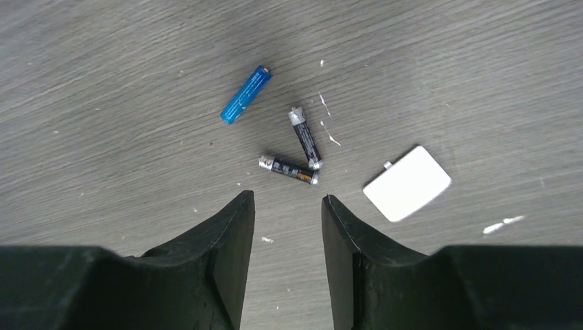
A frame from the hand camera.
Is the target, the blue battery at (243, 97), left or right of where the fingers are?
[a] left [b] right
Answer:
[a] left
